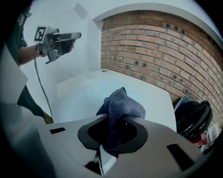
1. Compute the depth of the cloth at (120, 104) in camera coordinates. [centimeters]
about 9.2 centimeters
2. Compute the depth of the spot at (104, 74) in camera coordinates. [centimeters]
about 53.8 centimeters
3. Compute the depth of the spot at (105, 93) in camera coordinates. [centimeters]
about 29.7 centimeters
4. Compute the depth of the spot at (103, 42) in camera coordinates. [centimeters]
about 55.5 centimeters
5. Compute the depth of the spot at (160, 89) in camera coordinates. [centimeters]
about 38.9 centimeters
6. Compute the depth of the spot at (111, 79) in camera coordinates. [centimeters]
about 45.3 centimeters
